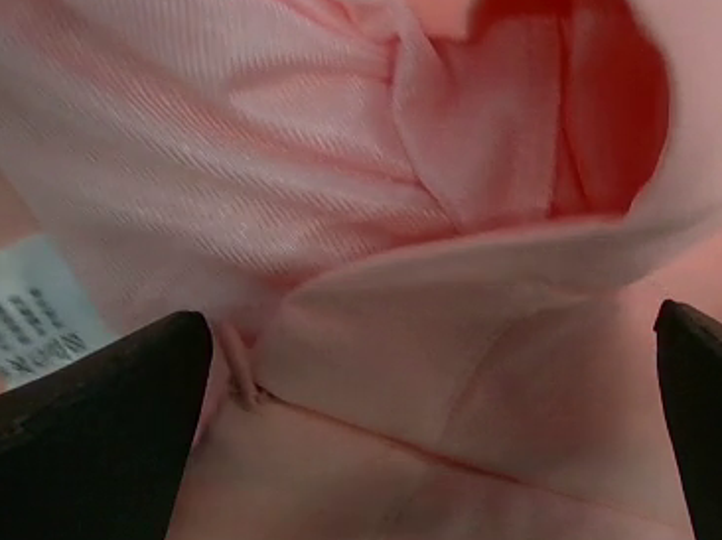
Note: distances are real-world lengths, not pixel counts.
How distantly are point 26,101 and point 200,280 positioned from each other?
0.045 metres

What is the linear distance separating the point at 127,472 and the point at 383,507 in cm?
6.7

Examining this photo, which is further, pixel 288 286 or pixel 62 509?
pixel 288 286

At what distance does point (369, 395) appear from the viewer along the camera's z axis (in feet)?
0.535

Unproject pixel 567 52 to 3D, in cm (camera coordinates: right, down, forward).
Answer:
(4.1, -4.4, 15.2)

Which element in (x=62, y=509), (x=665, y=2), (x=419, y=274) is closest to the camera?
(x=62, y=509)

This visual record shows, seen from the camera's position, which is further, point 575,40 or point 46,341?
point 46,341

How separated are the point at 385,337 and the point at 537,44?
0.067 meters

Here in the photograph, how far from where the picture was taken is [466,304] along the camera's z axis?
15.7 cm

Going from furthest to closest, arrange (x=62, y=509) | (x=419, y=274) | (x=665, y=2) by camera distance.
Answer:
(x=419, y=274), (x=665, y=2), (x=62, y=509)

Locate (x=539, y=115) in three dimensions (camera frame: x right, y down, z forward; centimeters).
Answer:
(3.6, -3.2, 15.6)

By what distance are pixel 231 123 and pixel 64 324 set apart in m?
0.060

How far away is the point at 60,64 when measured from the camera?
14.4cm

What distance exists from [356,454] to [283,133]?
0.224ft

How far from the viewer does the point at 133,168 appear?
14.8 centimetres

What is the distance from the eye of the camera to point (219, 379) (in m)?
0.164

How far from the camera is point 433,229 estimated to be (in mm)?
158

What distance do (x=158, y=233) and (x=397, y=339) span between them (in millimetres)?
50

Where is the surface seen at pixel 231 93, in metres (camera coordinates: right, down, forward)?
(-0.023, -0.032, 0.144)

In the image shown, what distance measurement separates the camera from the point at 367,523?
17.2 centimetres

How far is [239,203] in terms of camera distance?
0.148 metres

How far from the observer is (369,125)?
0.505 feet
